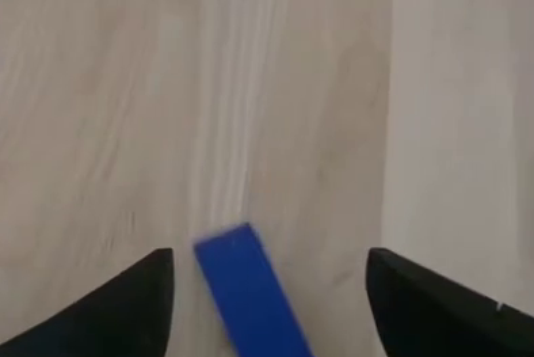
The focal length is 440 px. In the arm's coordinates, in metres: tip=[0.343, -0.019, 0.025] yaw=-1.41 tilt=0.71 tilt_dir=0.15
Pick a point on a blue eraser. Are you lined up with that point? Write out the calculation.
Blue eraser: at (262, 327)
Spot straight below the gripper: (258, 281)
Offset right in the image ≈ 0.001 m
Offset up in the image ≈ -0.013 m
Image right, in the arm's axes = (cos(yaw), sin(yaw)) = (cos(-1.41), sin(-1.41)) = (0.160, -0.987)
Image up, in the arm's axes = (-sin(yaw), cos(yaw)) = (0.987, 0.160)
Move = offset right × image right + offset up × image up = 0.001 × (0.160, -0.987) + (-0.013) × (0.987, 0.160) = (-0.013, -0.003) m
Goal = tip + move = (0.343, -0.019) + (-0.013, -0.003) = (0.330, -0.022) m
Length of the move = √((-0.013)² + (-0.003)²) = 0.013 m
Lined up (within 0.02 m)? 0.013 < 0.02, so yes
